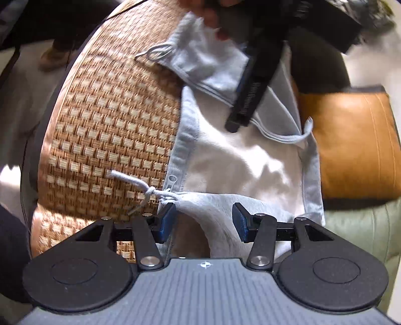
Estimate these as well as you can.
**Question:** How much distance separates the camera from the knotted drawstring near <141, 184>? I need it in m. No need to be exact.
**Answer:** 0.21 m

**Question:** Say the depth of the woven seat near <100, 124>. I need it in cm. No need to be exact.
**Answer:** 19 cm

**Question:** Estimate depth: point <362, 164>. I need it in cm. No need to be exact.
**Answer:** 41 cm

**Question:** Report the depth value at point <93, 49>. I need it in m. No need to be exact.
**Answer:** 0.18 m

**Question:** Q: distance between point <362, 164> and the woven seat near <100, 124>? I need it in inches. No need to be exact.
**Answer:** 24 in

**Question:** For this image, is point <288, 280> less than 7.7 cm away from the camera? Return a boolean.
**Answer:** True

